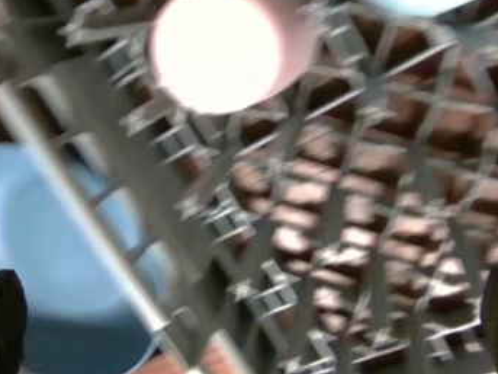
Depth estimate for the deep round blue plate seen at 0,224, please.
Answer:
39.2 centimetres.
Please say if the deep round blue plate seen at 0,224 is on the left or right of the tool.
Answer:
Left.
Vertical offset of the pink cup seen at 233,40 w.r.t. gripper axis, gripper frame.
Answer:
Up by 2.6 centimetres.
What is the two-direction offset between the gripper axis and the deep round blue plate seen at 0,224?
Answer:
Left by 20.4 centimetres, then down by 16.0 centimetres.
